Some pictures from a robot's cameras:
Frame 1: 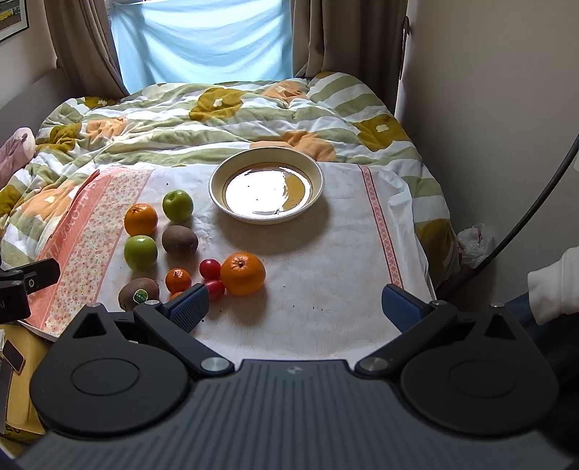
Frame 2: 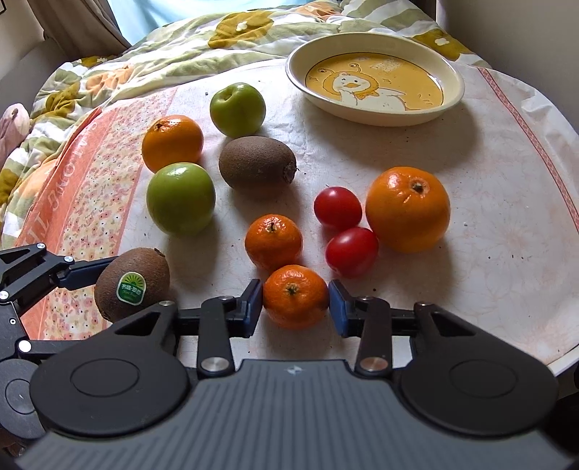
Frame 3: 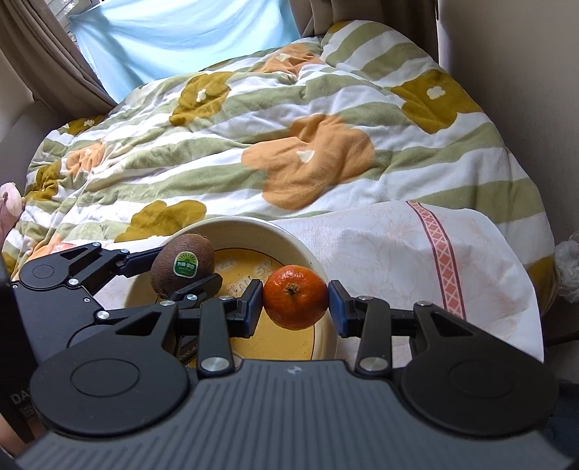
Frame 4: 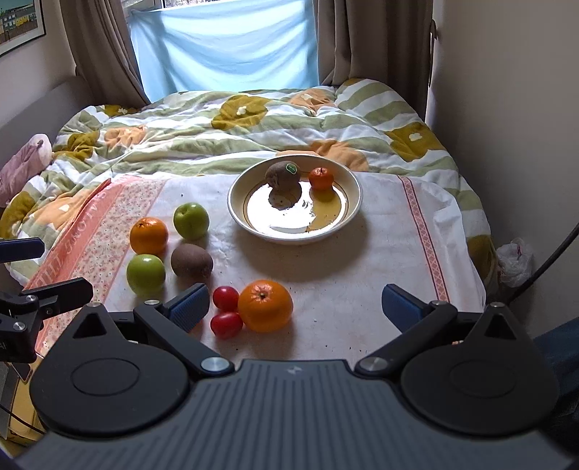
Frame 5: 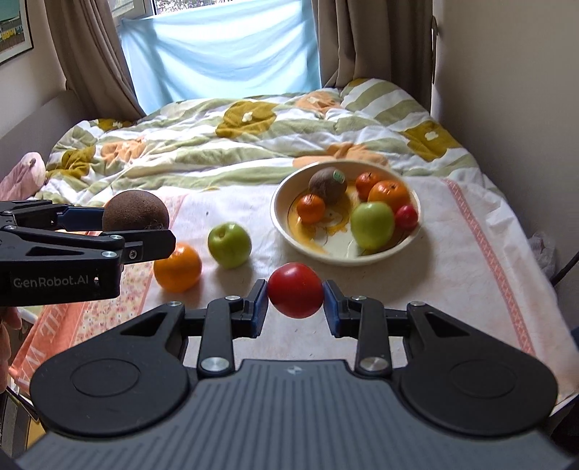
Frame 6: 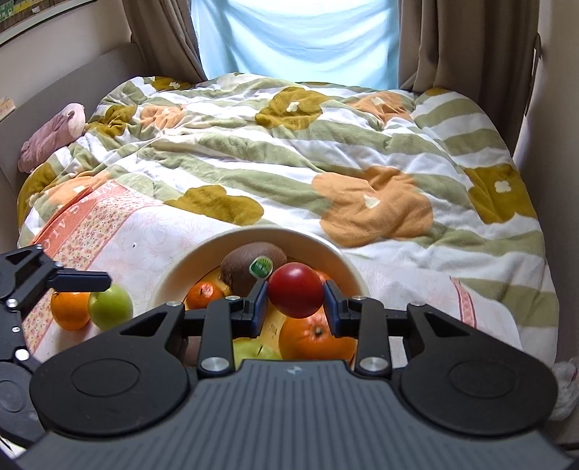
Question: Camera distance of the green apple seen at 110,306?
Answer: I'd estimate 8.3in.

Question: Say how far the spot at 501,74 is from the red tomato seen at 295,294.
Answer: I get 48.1in.

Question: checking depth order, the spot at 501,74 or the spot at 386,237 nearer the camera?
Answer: The spot at 386,237, I think.

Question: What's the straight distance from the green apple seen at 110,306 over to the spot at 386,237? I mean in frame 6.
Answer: roughly 19.1in

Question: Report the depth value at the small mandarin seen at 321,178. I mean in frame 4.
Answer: Depth: 16.4in.

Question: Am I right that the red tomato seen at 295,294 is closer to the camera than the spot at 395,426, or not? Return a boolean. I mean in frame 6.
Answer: False

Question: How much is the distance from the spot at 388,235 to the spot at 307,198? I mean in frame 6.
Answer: I'd say 7.5in.

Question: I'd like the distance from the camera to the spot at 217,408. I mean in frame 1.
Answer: About 1.6in from the camera.

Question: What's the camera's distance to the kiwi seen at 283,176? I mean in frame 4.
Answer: About 16.2in from the camera.

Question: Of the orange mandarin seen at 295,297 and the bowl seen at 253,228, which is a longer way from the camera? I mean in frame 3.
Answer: My answer is the bowl.

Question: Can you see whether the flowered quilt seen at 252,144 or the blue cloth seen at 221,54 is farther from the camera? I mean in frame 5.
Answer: The blue cloth.

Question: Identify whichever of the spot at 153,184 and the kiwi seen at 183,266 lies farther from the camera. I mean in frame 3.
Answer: That's the spot at 153,184.

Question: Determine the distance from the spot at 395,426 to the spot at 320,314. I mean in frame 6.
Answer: 6.1in or so.

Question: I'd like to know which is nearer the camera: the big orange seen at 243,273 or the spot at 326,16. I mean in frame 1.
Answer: The nearer one is the big orange seen at 243,273.

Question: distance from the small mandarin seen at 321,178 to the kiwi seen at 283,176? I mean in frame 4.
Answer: 2.3in or so.

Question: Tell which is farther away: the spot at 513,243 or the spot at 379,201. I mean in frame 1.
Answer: That would be the spot at 513,243.

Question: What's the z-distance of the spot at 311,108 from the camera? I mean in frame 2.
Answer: 10.4in, roughly.

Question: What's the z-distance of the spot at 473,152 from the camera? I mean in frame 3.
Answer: The depth is 15.7in.

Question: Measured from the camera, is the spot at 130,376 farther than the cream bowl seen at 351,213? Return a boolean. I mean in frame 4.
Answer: False

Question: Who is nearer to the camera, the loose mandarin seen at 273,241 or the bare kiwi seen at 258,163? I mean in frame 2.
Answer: The loose mandarin, it seems.

